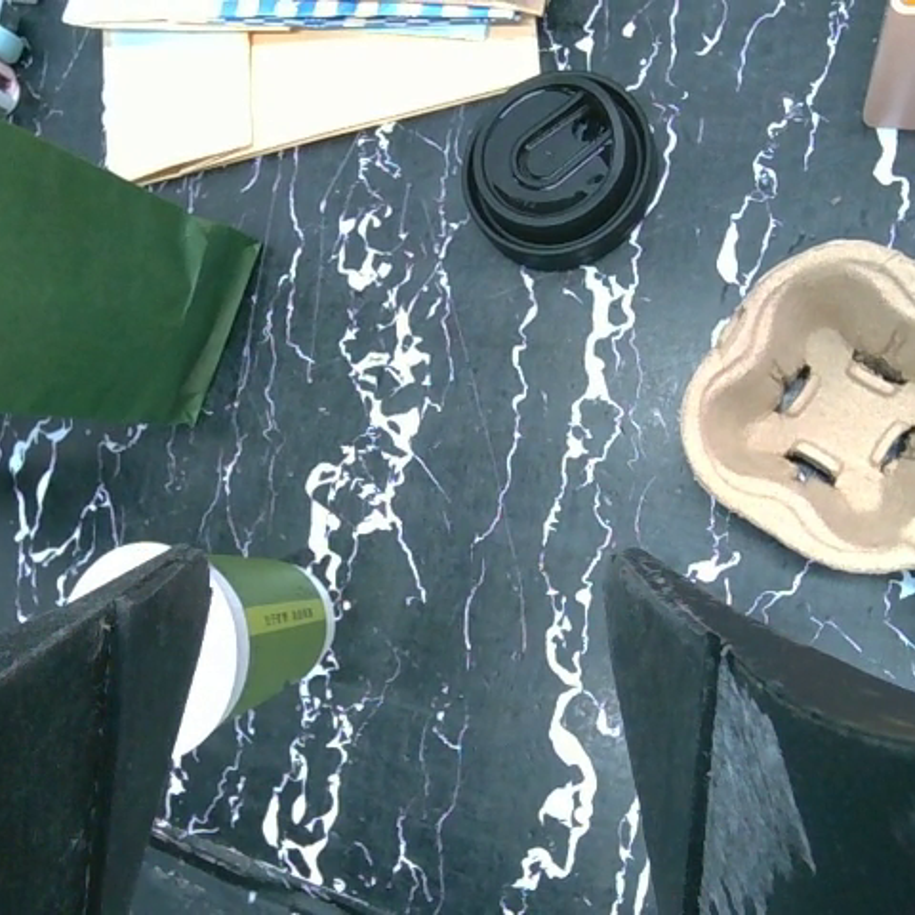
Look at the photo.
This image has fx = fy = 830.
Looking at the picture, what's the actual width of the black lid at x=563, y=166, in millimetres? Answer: 90 millimetres
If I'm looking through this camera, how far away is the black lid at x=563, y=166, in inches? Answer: 14.4 inches
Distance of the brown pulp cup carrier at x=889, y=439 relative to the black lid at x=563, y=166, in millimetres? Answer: 178 millimetres
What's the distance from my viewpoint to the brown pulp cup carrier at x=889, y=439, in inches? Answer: 12.5 inches
